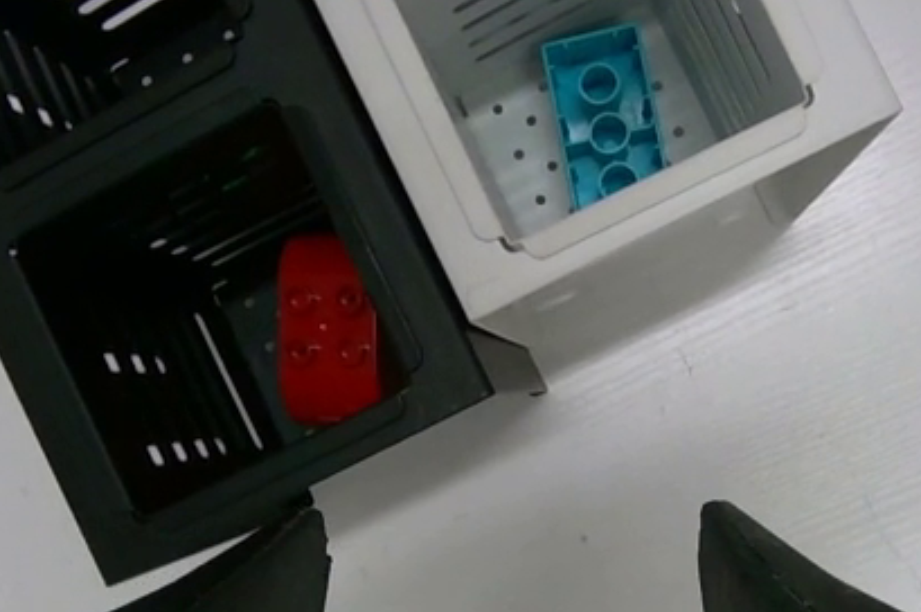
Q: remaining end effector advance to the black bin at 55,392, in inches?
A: 2.4 inches
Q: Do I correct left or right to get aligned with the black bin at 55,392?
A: left
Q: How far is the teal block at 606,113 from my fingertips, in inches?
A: 6.9 inches
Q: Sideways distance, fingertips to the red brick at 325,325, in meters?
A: left by 0.061 meters
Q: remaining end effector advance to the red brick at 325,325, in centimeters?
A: 11.6 centimeters
